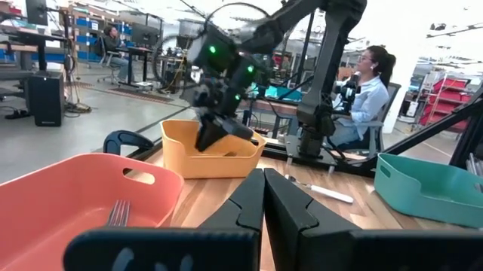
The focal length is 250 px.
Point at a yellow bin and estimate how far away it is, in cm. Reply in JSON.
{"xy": [229, 160], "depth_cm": 46.6}
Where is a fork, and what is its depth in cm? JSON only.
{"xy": [118, 218], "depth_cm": 30.4}
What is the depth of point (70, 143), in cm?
247.6
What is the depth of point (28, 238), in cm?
25.2
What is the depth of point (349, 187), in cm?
54.9
